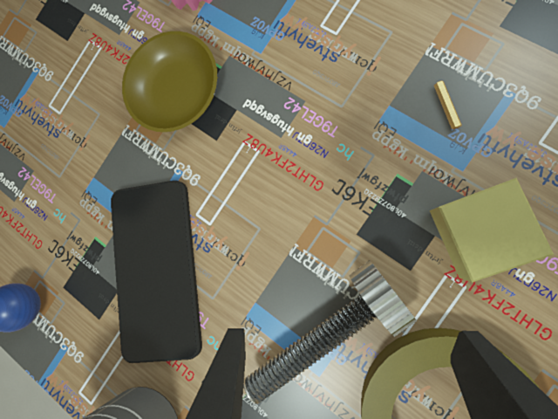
Which gripper-frame move puts the fingers right at the bowl seen at (169,81)? Round it. left 12 cm; up 3 cm; forward 25 cm
sideways move needed to align with the phone seen at (155,273)? Round it. left 12 cm
Is the fingertip distance to the bolt seen at (333,333) shorter than 8 cm? no
how far is the block seen at (491,231) in front of gripper along the direction its pointing
Round it. 11 cm
The block seen at (491,231): left or right of the hand? right
gripper to the ball seen at (17,306): go left or go right? left
How far away along the pointing direction is the point at (404,291) from the gripper fingertips? Round it. 12 cm
